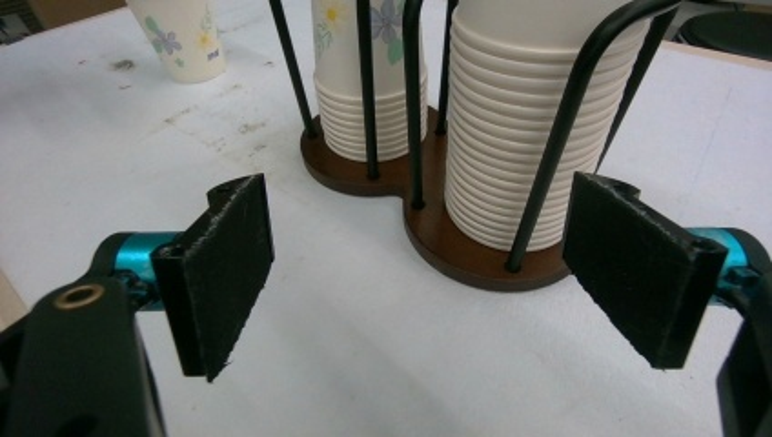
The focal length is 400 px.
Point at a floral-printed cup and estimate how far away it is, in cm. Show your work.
Location: (177, 26)
Edge pixels: (151, 45), (214, 26)
Size in pixels = sqrt((214 - 151)^2 + (45 - 26)^2) = 66 px
Actual size: about 5.8 cm
Distance from the camera = focal length * actual size / size in pixels = 400 * 5.8 / 66 = 35.2 cm
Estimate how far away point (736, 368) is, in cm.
6.5
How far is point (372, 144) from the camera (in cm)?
23.0
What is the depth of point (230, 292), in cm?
8.3
